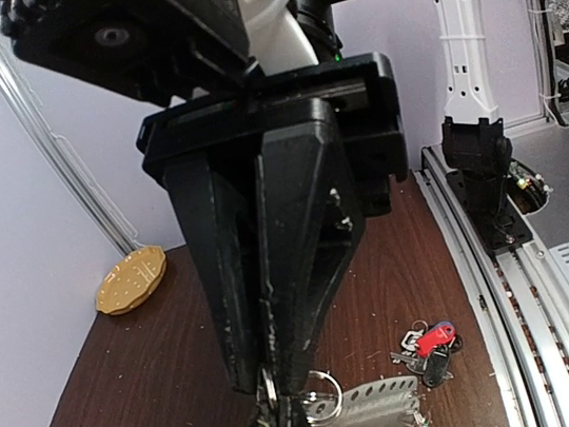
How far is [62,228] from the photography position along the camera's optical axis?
67.6 centimetres

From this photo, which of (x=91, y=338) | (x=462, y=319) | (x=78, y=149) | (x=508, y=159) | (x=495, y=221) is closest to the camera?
(x=462, y=319)

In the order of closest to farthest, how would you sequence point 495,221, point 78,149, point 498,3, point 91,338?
point 495,221 → point 498,3 → point 91,338 → point 78,149

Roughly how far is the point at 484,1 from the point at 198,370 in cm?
75.6

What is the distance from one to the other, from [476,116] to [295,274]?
0.375 metres

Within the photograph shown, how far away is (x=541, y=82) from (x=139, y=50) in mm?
743

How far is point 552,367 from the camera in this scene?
26.1 centimetres

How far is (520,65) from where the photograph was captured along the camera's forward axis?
533 millimetres

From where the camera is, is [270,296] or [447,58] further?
[447,58]

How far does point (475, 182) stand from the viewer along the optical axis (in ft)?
1.409

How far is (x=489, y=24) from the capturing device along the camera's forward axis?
0.500 metres

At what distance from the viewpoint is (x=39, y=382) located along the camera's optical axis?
489 millimetres

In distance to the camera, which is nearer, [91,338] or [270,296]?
[270,296]

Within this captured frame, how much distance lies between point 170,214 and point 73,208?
0.771 ft

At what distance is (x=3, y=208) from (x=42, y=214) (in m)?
0.098

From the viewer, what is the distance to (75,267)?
67.7 centimetres

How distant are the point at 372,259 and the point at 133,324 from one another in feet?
1.472

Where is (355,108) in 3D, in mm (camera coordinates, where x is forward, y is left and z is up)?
(113, -24, 35)

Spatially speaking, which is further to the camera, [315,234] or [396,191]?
[396,191]

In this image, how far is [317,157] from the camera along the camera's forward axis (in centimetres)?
9.6

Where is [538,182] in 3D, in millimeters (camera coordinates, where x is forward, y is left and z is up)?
(451, -393, 52)

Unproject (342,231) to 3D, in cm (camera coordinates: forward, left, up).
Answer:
(13.1, -2.2, -0.7)

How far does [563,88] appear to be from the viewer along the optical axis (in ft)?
1.922
